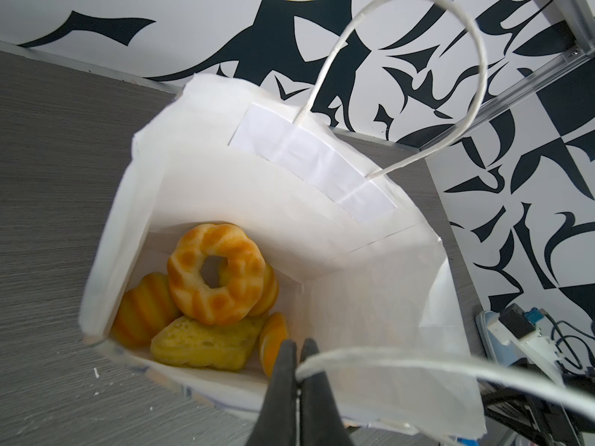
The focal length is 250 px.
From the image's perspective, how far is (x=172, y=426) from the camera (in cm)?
28.2

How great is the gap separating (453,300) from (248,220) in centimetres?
17.9

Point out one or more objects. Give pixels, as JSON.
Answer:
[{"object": "flowered paper bag", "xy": [354, 289]}]

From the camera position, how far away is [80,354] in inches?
10.18

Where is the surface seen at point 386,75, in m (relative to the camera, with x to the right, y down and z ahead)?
(0.191, -0.298, 0.528)

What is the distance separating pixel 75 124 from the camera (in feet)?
1.057

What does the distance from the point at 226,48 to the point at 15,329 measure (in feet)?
1.403

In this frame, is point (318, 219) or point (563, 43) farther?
point (563, 43)

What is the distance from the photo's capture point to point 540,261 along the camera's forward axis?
646 millimetres

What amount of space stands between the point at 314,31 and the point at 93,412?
55.3cm

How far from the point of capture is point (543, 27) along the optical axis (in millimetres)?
492

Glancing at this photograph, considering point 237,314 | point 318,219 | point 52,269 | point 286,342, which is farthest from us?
point 52,269

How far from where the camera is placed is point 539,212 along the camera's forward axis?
0.641 m

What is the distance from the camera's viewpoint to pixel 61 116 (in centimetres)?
31.6

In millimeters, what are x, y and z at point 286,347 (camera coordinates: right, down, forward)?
(-4, 40, 88)

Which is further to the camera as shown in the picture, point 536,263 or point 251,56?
point 536,263

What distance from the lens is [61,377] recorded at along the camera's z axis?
24.7 centimetres

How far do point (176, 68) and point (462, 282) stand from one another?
848mm
